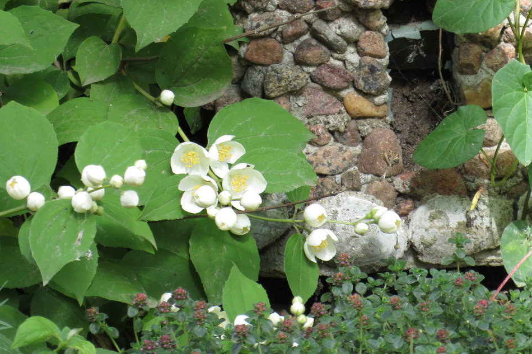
Question: which one closer to camera, the green leaf seen at (259, 126) or the brown stone seen at (381, 154)?
Answer: the green leaf

Question: depth from camera for the white jasmine flower seen at (224, 154)
(in centimetres)
Answer: 69.0 cm

Question: Camera-to-spot at pixel (165, 21) range, in centimetres?
Answer: 66.9 cm

